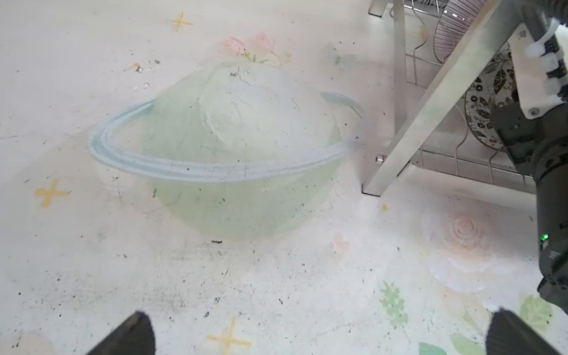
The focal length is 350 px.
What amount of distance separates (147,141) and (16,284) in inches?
5.39

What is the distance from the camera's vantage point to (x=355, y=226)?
334mm

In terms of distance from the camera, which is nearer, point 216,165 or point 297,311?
point 297,311

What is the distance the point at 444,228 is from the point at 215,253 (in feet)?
0.732

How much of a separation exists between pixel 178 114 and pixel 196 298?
167 mm

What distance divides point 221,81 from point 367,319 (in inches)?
10.55

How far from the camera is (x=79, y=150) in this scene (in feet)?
1.094

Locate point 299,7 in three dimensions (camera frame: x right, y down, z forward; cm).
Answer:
(2.1, -21.6, 45.1)

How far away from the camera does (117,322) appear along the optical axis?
0.929 ft

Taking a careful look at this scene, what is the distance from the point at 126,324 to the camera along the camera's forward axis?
94 mm

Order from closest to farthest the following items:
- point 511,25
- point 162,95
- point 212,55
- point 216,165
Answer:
point 511,25, point 216,165, point 162,95, point 212,55

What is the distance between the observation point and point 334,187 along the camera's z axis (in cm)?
34.8

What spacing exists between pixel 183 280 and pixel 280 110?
18.3cm

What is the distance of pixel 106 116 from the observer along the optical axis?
350mm

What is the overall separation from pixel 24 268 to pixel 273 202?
7.57 inches

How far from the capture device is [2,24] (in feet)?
1.241

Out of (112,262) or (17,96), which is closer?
(112,262)

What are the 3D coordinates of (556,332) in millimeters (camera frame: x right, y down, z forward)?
(256, 135, 313)

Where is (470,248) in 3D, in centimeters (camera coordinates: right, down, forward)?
(18.9, 6.6, 33.8)

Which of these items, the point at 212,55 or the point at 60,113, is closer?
the point at 60,113

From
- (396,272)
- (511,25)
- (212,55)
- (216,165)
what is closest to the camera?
(511,25)

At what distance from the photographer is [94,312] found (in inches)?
11.21

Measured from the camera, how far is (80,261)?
0.298m
